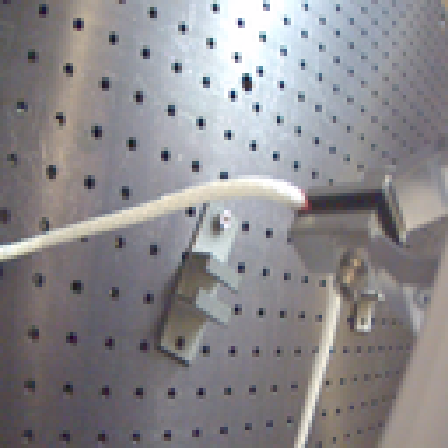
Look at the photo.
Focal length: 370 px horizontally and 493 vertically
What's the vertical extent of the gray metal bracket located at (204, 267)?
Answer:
2.8 centimeters.
